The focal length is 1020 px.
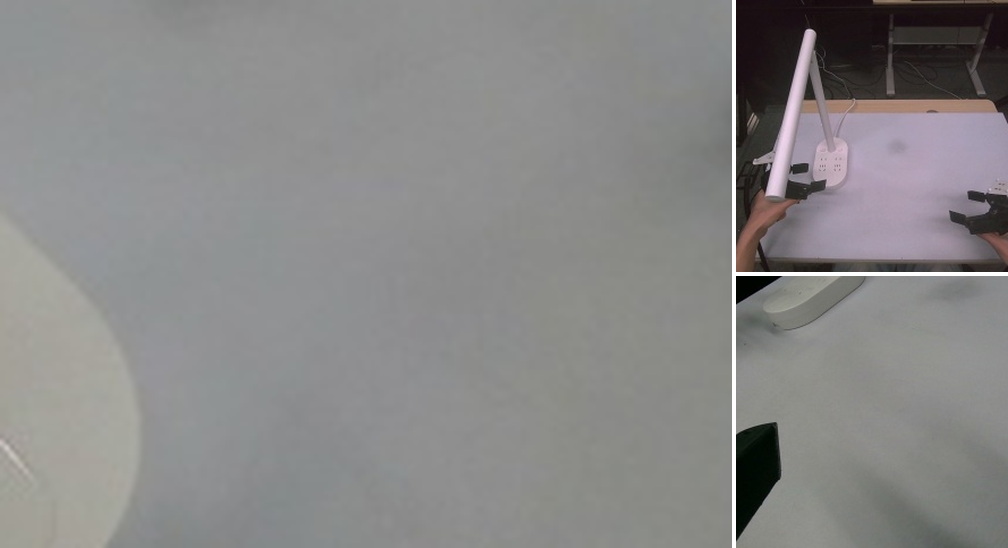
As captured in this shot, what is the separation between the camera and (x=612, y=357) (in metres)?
0.321

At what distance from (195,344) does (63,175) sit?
0.063m

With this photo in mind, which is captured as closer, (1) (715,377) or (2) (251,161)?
(2) (251,161)

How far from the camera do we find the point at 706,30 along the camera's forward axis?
506mm

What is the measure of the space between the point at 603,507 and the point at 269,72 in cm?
17.2

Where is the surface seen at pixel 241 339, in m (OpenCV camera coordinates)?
(-0.033, 0.017, 0.262)

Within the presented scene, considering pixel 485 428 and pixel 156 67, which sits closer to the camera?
pixel 485 428

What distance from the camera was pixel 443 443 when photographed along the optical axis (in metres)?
0.270

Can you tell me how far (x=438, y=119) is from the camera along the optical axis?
368 millimetres

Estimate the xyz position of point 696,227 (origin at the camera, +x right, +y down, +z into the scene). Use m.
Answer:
(0.116, -0.017, 0.390)

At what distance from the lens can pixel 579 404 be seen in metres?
0.301

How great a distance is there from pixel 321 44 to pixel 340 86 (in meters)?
0.023

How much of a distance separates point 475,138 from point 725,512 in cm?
14.7

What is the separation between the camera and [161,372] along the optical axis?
0.803ft

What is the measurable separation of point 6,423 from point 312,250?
12.9 centimetres

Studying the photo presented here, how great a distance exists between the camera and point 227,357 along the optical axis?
25.7 cm

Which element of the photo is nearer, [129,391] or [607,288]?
[129,391]

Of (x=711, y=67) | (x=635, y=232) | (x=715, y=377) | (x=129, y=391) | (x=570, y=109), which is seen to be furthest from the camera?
(x=711, y=67)

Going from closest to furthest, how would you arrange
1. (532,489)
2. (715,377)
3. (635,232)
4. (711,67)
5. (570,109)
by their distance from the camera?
(532,489)
(715,377)
(635,232)
(570,109)
(711,67)

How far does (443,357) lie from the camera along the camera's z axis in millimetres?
290

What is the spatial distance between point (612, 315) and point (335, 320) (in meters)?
0.100

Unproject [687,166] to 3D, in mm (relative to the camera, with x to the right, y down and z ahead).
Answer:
(121, -41, 417)

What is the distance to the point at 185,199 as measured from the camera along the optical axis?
287 mm
